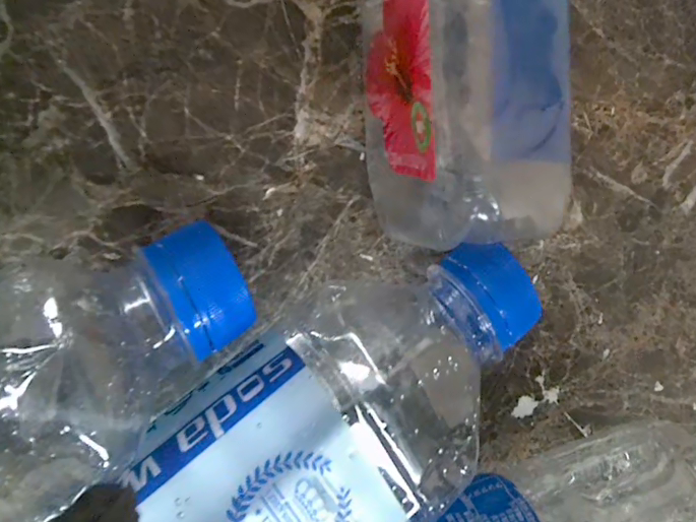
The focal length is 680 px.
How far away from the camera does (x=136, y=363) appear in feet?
0.558

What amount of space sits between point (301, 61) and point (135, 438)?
0.105m

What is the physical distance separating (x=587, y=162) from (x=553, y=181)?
73 mm

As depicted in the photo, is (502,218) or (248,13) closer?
(502,218)

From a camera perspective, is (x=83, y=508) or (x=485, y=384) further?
(x=485, y=384)

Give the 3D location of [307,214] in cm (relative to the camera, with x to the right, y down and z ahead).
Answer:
(-1.1, -1.4, 21.9)

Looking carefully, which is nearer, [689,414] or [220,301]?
[220,301]

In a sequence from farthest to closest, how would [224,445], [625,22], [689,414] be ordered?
1. [689,414]
2. [625,22]
3. [224,445]

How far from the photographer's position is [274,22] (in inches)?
8.07

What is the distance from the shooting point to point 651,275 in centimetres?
27.0

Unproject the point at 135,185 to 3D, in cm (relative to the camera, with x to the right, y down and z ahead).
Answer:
(-5.6, -2.1, 20.2)

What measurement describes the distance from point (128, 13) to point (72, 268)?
0.067 m

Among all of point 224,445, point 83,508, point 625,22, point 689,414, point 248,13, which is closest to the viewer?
point 83,508

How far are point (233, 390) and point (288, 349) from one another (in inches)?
0.60

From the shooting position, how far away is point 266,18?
8.03 inches

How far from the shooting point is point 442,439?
7.19 inches

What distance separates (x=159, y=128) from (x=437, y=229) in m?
0.083

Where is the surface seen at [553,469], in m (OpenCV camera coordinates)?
(0.069, 0.064, 0.231)

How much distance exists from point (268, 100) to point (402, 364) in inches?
3.35

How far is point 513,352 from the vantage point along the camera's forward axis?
0.254 meters

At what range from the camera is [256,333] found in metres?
0.220

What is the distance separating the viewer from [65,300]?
16.2 cm

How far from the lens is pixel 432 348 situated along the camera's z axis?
7.20 inches
